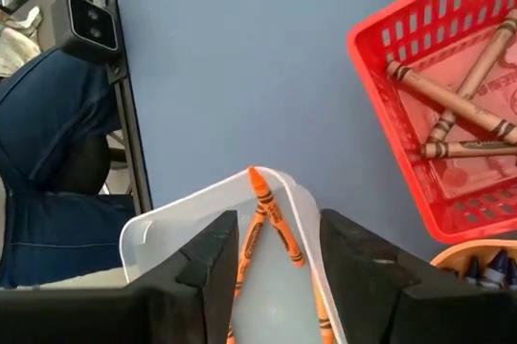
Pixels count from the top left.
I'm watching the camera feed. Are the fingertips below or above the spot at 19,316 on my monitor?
In the image, the fingertips are above the spot at 19,316.

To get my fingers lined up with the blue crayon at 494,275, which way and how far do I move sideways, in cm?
The arm's lateral step to align the jaws with the blue crayon at 494,275 is 11.8 centimeters right.

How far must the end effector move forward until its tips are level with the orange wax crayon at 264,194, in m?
The forward offset of the orange wax crayon at 264,194 from the gripper's fingertips along the gripper's pointing direction is 0.059 meters.

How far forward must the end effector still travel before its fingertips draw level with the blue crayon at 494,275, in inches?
The axial distance from the jaws to the blue crayon at 494,275 is 1.5 inches.

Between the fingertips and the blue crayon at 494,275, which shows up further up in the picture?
In the picture, the fingertips appear further up.

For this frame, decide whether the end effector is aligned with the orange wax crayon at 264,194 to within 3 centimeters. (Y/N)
Y

